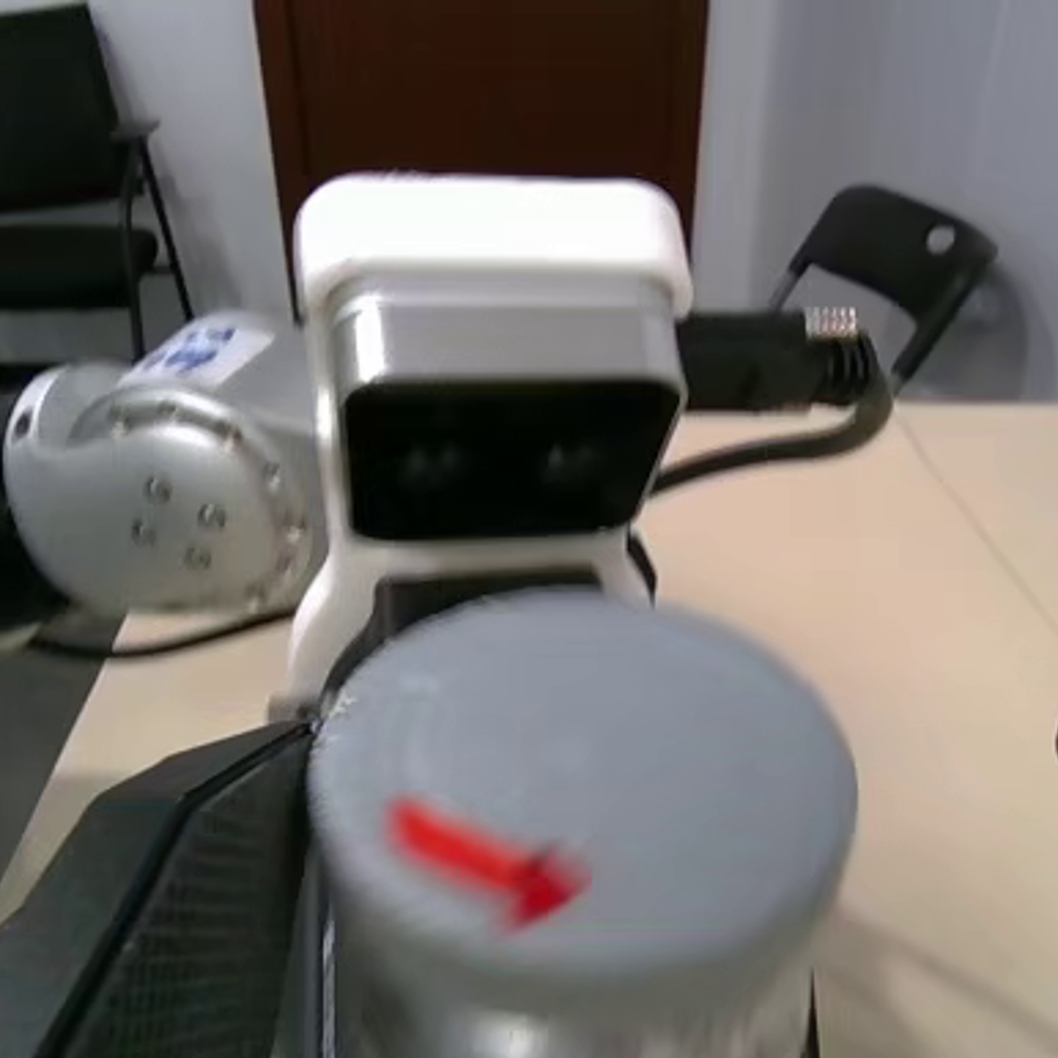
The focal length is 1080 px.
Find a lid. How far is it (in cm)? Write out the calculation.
Location: (585, 801)
Edge pixels: (311, 800), (853, 800)
Size in the image = 853 − 311 = 542 px
True size ≈ 4.2 cm
Depth = focal length × true size ÷ size in the image = 1080 × 4.2 ÷ 542 = 8.4 cm
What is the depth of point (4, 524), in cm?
23.2
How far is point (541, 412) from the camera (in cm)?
12.4
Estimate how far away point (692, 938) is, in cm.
7.2
